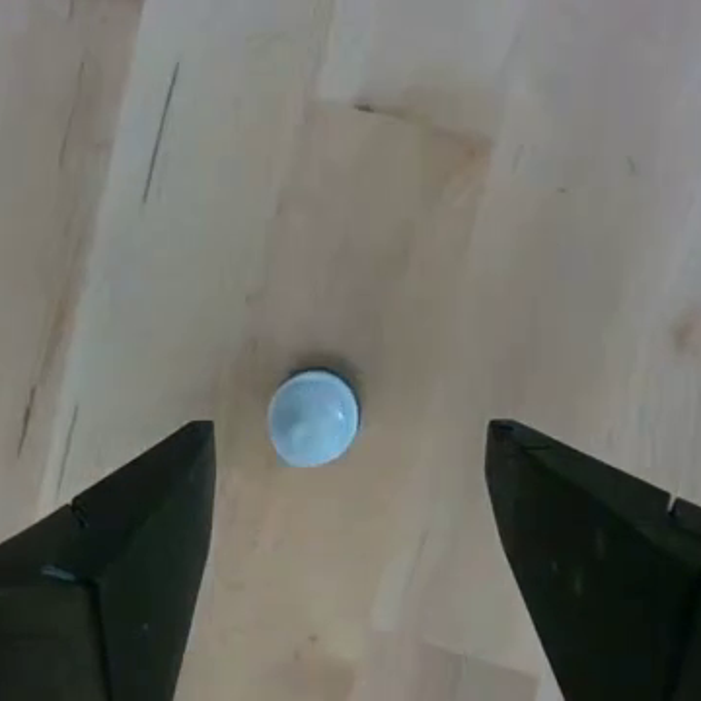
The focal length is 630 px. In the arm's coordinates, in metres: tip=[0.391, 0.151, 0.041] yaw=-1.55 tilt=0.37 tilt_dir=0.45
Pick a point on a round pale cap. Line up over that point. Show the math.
Round pale cap: pixel (314, 421)
Spot straight below the gripper: (377, 422)
Gap right in the image: about -0.009 m
Gap up in the image: about 0.005 m
Image right, in the arm's axes = (cos(yaw), sin(yaw)) = (cos(-1.55), sin(-1.55)) = (0.021, -1.000)
Image up, in the arm's axes = (-sin(yaw), cos(yaw)) = (1.000, 0.021)
Move = gap right * image right + gap up * image up = -0.009 * (0.021, -1.000) + 0.005 * (1.000, 0.021) = (0.005, 0.009) m
New position = tip + move = (0.391, 0.151) + (0.005, 0.009) = (0.396, 0.160) m
Distance to move = sqrt(0.005^2 + 0.009^2) = 0.010 m
Lined up to begin with (within 0.02 m)? 0.010 < 0.02, so yes
